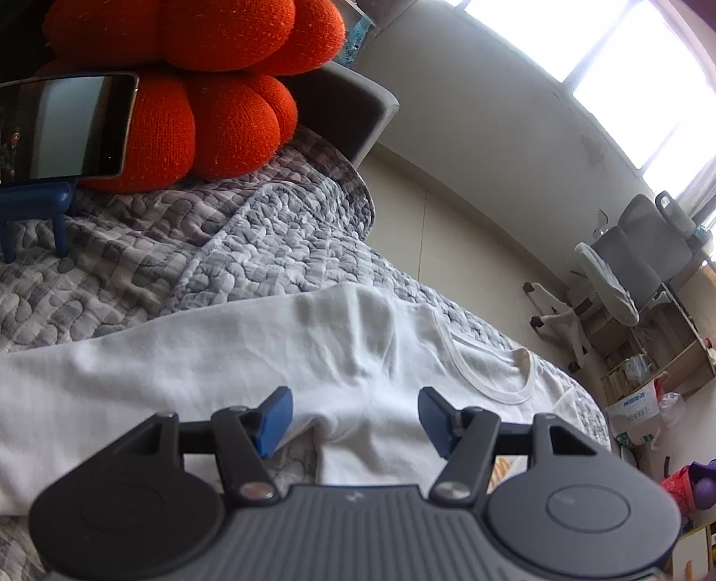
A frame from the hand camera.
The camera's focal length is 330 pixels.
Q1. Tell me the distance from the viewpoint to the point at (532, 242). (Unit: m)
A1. 2.015

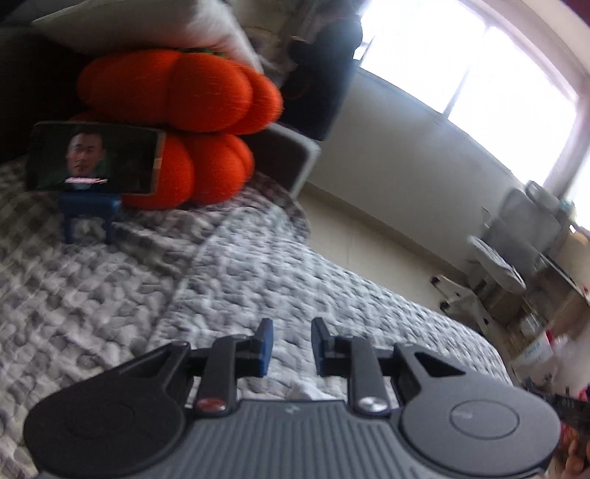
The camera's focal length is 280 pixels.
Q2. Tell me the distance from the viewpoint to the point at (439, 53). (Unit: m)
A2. 1.479

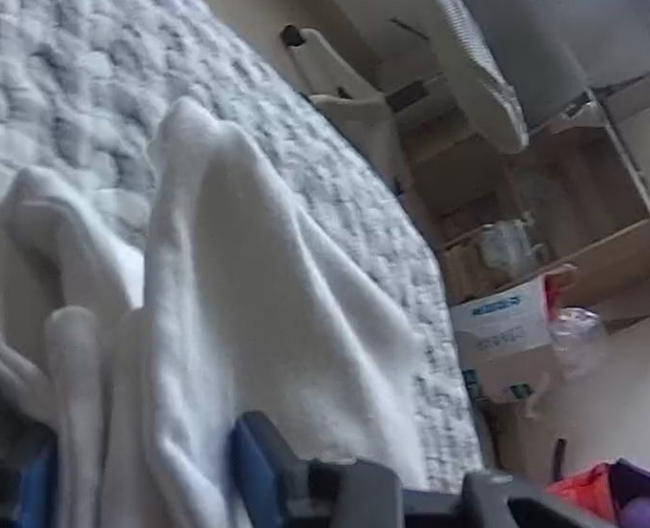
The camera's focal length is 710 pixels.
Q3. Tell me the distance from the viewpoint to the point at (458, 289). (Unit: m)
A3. 2.144

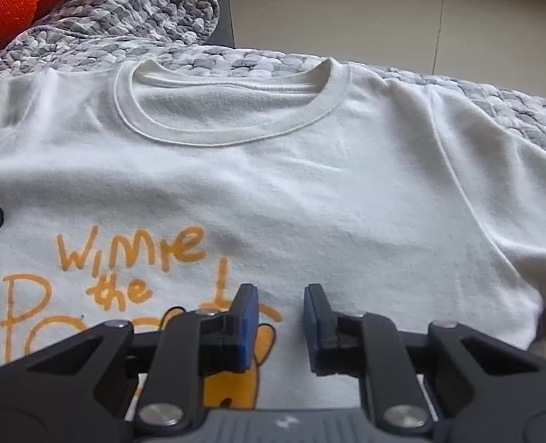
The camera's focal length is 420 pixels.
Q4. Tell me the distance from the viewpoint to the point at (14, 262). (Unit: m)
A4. 0.191

